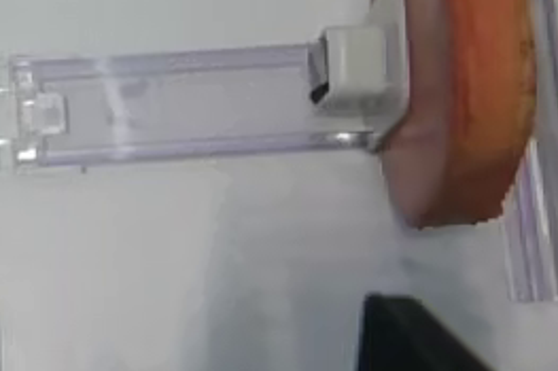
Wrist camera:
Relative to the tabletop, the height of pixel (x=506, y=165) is 8 centimeters.
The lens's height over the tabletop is 32 centimeters.
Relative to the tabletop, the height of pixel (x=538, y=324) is 0 centimeters.
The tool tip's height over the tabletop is 19 centimeters.
